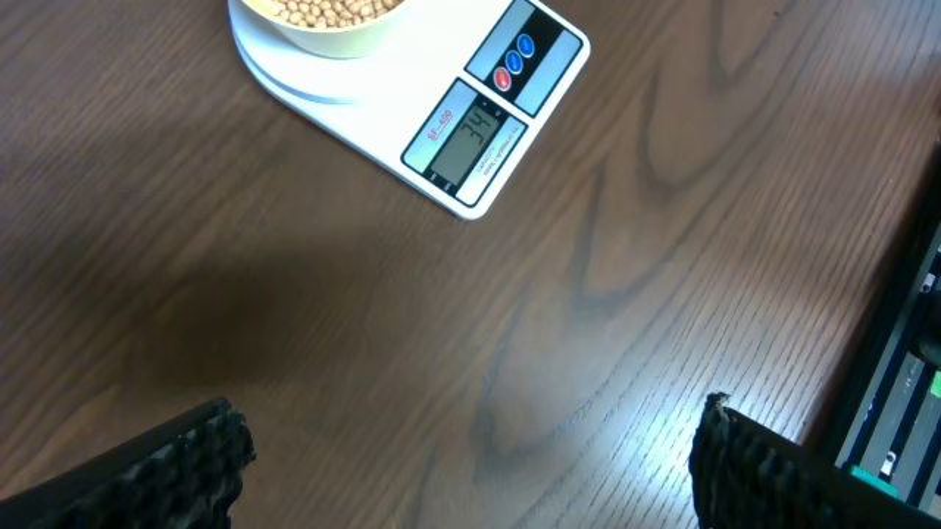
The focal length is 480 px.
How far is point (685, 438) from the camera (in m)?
0.295
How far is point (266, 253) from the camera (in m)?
0.302
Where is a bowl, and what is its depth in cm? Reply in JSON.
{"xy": [338, 43], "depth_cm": 25.1}
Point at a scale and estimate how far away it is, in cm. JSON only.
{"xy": [438, 105], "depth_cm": 30.1}
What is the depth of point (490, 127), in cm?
30.5
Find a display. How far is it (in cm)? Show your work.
Position in the image: (475, 131)
Opposite edges: (443, 176), (488, 112)
Apparent span = √((488 - 443)² + (176 - 112)²) = 78 px
Actual span ≈ 5.1 cm
Depth = focal length × actual span / apparent span = 480 × 5.1 / 78 = 31.4 cm
